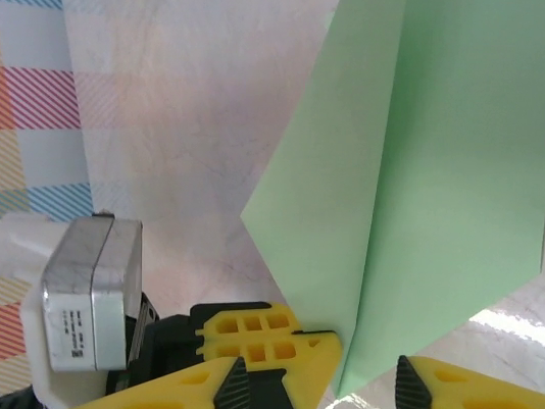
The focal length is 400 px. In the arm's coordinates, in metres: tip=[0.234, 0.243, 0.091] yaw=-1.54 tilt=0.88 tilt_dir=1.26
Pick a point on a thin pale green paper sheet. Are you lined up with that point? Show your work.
Thin pale green paper sheet: pixel (463, 194)
Spot straight below the gripper: (489, 290)
Offset right in the image ~ -0.011 m
Offset up in the image ~ 0.034 m
Image right, in the arm's axes = (cos(yaw), sin(yaw)) = (cos(-1.54), sin(-1.54)) = (0.031, -1.000)
Image up, in the arm's axes = (-sin(yaw), cos(yaw)) = (1.000, 0.031)
Move = offset right * image right + offset up * image up = -0.011 * (0.031, -1.000) + 0.034 * (1.000, 0.031) = (0.034, 0.012) m
New position = tip + move = (0.234, 0.243) + (0.034, 0.012) = (0.268, 0.255) m
Distance to move = sqrt(0.034**2 + 0.012**2) = 0.036 m
Lined up (within 0.02 m)? 0.036 >= 0.02, so no
